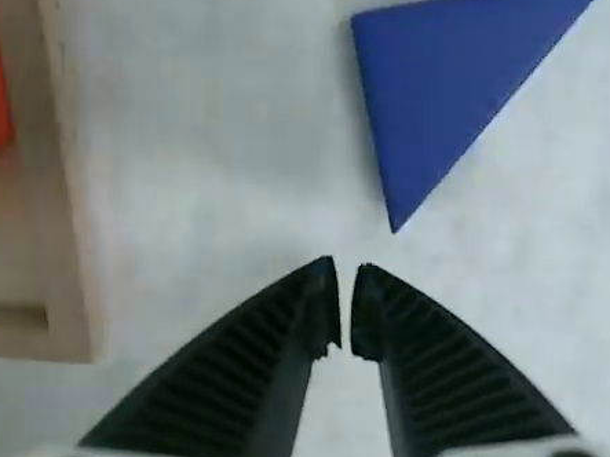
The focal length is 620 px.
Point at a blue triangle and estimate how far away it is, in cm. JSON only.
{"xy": [442, 61], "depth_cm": 13.0}
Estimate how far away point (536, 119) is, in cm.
13.5
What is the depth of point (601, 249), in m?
0.146
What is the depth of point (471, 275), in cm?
15.2
